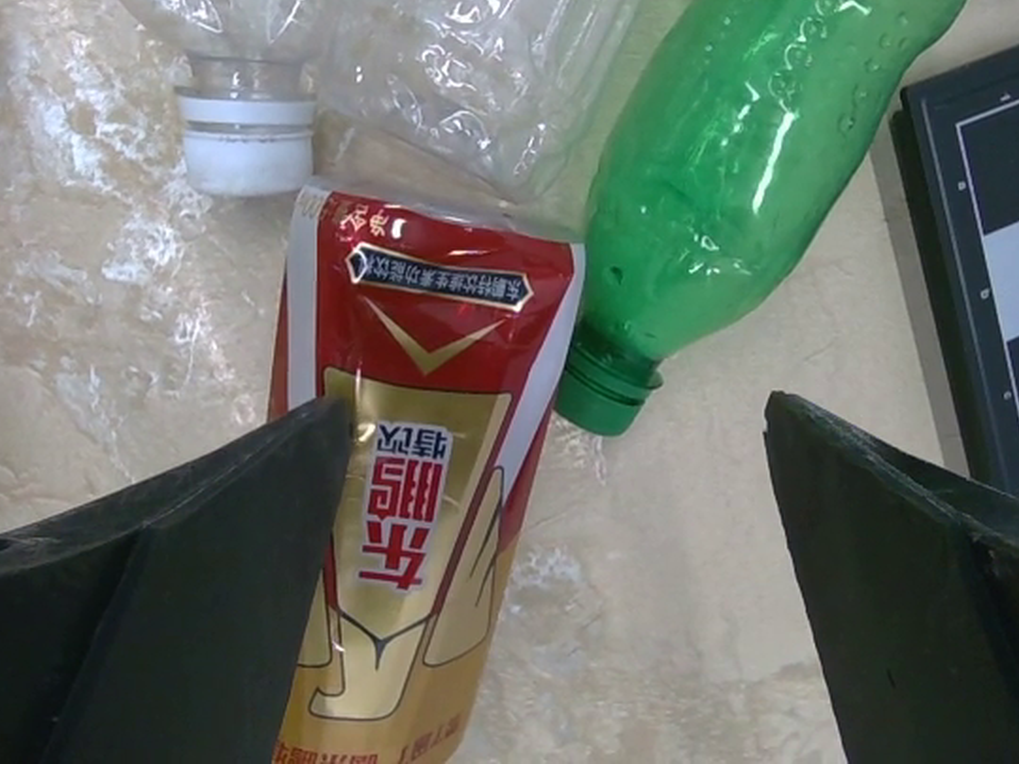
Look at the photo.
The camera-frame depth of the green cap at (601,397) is 20.1 centimeters.
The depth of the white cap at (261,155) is 17.3 centimeters.
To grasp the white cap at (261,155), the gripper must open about 2.8 centimeters.
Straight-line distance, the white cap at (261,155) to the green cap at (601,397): 10.4 centimeters.
